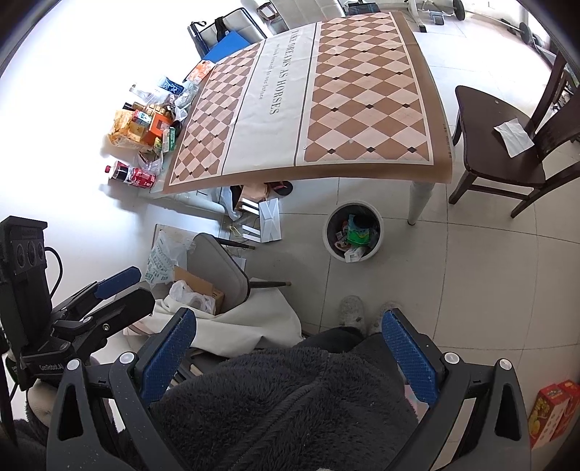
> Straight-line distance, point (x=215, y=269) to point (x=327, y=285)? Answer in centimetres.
56.8 centimeters
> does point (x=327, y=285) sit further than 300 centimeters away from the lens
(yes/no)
No
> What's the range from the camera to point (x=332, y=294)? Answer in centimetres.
112.3 centimeters
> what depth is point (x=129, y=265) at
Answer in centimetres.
89.3 centimeters
